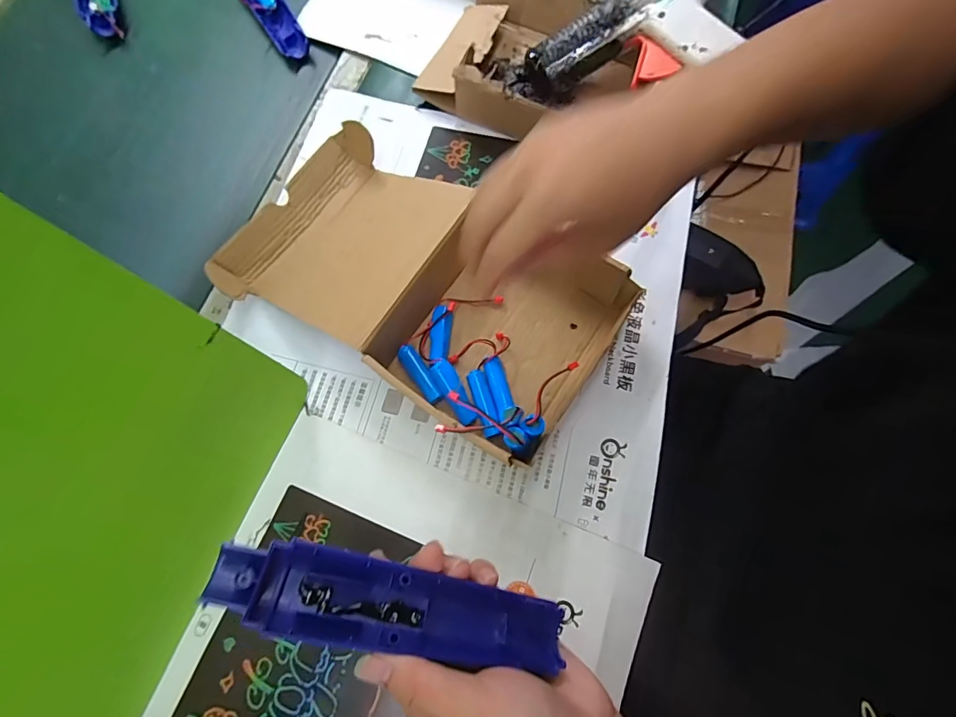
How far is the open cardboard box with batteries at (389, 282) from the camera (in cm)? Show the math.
Edges: (255, 213), (574, 401)
True size ≈ 29.6 cm
Size in the image = √((574 - 255)² + (401 - 213)²) = 370 px
Focal length ≈ 460 px
Distance = focal length × true size / size in the image = 460 × 29.6 / 370 = 36.8 cm
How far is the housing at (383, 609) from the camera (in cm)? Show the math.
Edges: (210, 574), (566, 663)
True size ≈ 17.6 cm
Size in the image = √((566 - 210)² + (663 - 574)²) = 367 px
Distance = focal length × true size / size in the image = 460 × 17.6 / 367 = 22.1 cm
